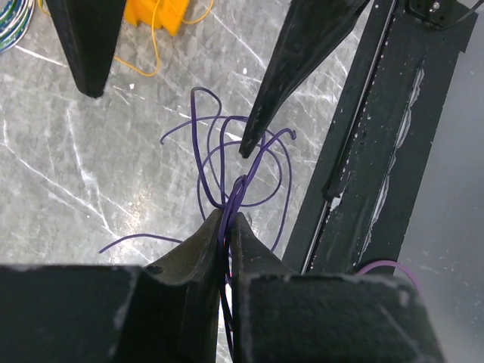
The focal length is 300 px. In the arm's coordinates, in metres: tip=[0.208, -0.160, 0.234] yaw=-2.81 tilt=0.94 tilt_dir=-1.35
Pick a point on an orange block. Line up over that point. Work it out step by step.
Orange block: pixel (138, 10)
Where the gripper would land: (229, 218)
Error right in the image ≈ -0.085 m
Error up in the image ≈ 0.218 m
Image right, in the arm's axes = (cos(yaw), sin(yaw)) = (cos(-2.81), sin(-2.81)) = (-0.946, -0.326)
Image up, in the arm's axes = (-sin(yaw), cos(yaw)) = (0.326, -0.946)
Move = error right × image right + error up × image up = -0.085 × (-0.946, -0.326) + 0.218 × (0.326, -0.946) = (0.151, -0.179) m
New position = tip + move = (0.208, -0.160) + (0.151, -0.179) = (0.359, -0.339) m
Distance to move = √(0.151² + (-0.179)²) = 0.234 m
Already lined up (within 0.02 m)? 0.234 ≥ 0.02, so no
